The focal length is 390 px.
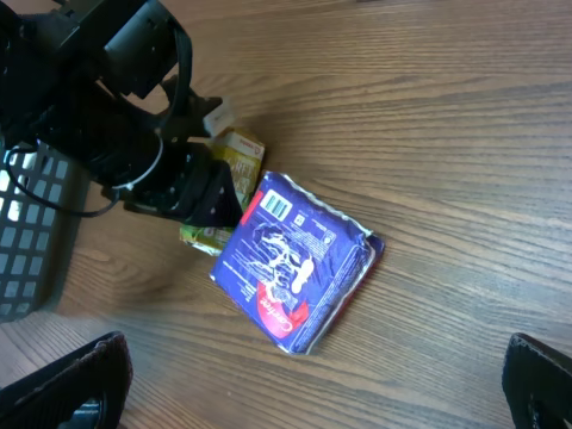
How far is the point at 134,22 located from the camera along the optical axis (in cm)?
26.5

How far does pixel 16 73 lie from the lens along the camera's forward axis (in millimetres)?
222

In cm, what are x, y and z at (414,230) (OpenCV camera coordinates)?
(11.7, 1.5, 34.5)

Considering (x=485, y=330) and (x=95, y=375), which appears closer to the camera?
(x=95, y=375)

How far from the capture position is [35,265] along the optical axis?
58.4cm

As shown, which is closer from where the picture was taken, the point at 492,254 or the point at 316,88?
the point at 492,254

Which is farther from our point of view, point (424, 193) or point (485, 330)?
point (424, 193)

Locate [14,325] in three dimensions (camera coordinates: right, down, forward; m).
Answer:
(-0.459, 0.189, 0.688)

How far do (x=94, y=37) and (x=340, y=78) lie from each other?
254 millimetres

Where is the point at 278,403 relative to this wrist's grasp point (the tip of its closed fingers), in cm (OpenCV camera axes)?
(-1.4, 15.3, 29.0)

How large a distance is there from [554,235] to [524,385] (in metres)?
0.256

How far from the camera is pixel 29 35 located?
24.1 cm

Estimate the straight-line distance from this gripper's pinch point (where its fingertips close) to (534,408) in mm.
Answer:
50

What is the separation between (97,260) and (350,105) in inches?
17.30

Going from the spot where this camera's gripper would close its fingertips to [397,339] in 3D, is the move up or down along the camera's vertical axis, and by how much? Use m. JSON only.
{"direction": "down", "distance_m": 0.075}

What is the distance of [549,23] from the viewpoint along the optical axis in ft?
1.041

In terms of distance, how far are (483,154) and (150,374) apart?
45.2 cm

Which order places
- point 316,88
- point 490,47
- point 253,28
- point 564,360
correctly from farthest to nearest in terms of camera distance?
point 253,28
point 316,88
point 490,47
point 564,360

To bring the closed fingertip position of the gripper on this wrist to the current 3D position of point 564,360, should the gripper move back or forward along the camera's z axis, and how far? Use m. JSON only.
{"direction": "back", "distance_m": 0.023}

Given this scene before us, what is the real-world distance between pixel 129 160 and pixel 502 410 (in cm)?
34.3

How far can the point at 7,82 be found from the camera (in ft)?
0.727

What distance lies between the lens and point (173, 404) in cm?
45.8

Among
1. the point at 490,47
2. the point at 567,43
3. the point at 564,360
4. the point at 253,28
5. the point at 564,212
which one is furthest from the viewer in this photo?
the point at 253,28

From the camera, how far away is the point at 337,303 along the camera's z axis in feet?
1.089

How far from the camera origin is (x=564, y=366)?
0.229ft

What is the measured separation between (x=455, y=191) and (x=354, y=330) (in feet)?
0.516

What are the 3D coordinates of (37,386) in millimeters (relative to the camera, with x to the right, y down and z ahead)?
(-43, 30, 70)
